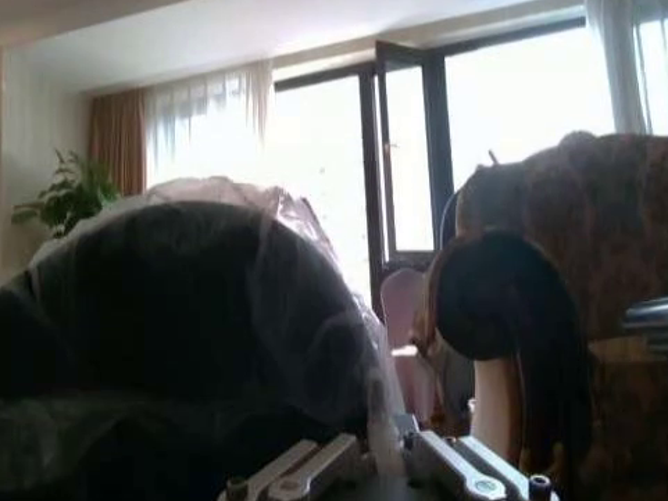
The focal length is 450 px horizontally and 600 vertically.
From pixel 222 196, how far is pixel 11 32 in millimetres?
3876

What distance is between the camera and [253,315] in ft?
0.741

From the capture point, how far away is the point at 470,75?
3.836 meters

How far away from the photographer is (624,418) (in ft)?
2.717

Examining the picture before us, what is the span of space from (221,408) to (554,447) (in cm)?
85.3

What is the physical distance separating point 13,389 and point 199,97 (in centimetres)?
413.6

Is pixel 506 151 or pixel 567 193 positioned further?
pixel 506 151

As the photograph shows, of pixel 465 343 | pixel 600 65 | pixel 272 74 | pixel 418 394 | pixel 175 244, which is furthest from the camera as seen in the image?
pixel 272 74

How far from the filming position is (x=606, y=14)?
3.401 metres

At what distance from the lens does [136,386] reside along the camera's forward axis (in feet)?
0.743

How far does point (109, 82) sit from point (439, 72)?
283.5cm

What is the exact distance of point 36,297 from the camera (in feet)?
0.705

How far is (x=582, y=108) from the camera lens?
3.591 m

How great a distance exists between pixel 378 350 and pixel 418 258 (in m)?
3.471

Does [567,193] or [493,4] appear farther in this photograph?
[493,4]

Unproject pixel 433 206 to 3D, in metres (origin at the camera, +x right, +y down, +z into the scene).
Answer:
(0.821, -0.270, 3.692)

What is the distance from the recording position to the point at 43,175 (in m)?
3.569

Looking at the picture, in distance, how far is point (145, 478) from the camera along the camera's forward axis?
0.719 ft

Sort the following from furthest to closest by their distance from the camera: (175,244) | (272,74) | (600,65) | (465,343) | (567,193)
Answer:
(272,74), (600,65), (567,193), (465,343), (175,244)

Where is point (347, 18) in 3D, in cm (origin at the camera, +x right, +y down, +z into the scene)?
(10.7, -129.6, 343.6)

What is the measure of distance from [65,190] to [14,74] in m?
0.779

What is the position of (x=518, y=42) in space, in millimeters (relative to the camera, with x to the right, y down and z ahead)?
(1542, -1299, 3771)

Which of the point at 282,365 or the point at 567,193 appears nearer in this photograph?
the point at 282,365
